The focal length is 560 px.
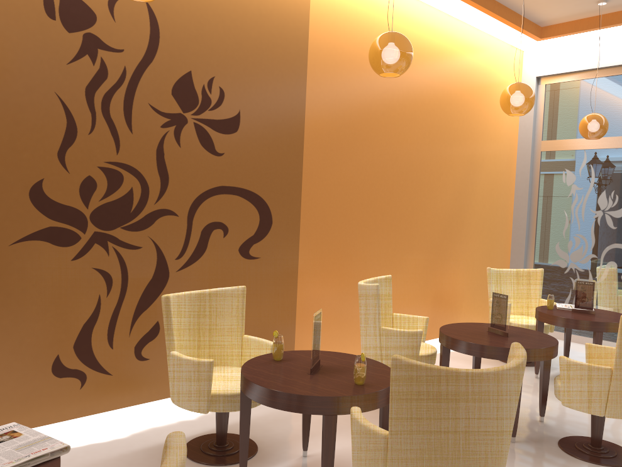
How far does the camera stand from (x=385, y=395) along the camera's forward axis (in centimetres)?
288

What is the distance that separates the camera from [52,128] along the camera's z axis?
3.53 meters

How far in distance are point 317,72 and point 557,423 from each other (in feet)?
11.7

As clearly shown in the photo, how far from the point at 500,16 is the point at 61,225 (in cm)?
525

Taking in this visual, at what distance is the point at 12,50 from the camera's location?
11.0ft

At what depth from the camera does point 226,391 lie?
3354 millimetres

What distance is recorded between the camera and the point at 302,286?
5.11 meters

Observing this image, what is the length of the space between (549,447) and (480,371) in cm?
219

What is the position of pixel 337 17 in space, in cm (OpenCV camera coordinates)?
(25, -200, 520)

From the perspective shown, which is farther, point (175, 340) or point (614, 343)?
point (614, 343)

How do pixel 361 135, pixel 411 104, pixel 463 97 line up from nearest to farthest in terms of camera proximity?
1. pixel 361 135
2. pixel 411 104
3. pixel 463 97

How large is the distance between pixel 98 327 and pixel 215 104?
187 cm

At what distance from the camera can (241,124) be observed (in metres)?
4.53

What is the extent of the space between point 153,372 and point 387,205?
2.96 m

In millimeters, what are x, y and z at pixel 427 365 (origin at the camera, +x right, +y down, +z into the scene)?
(452, 514, 2165)

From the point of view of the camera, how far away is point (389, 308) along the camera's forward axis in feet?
16.4

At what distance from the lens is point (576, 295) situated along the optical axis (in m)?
5.53

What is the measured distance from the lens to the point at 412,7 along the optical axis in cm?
595

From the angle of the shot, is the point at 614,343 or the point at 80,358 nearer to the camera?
the point at 80,358

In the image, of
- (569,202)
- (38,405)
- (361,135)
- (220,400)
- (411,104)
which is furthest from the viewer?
(569,202)

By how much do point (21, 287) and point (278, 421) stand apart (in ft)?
6.55

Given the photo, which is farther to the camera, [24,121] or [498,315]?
[498,315]

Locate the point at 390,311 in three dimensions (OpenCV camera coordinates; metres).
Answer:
(0.71, 0.70, 5.00)
